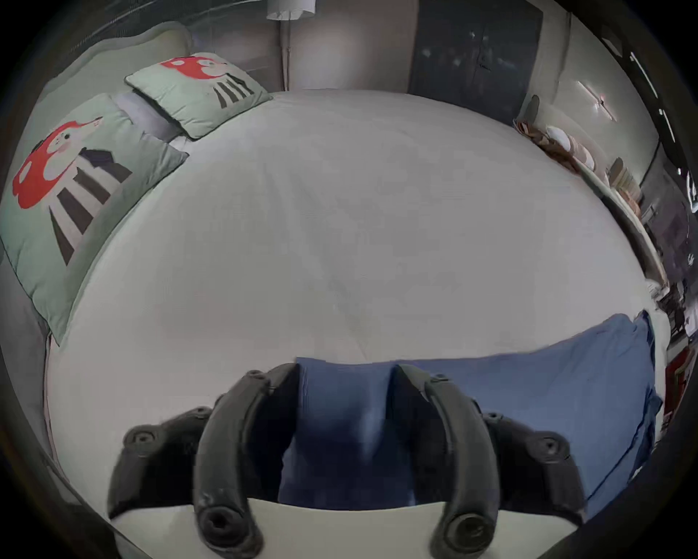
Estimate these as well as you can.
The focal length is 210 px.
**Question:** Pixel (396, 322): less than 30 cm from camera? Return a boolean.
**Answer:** true

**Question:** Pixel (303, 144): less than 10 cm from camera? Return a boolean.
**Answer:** false

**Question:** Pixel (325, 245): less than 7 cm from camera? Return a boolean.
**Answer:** false

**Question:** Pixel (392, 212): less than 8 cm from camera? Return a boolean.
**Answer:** false

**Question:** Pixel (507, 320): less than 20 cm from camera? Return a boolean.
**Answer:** true

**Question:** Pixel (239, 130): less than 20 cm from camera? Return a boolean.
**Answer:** false

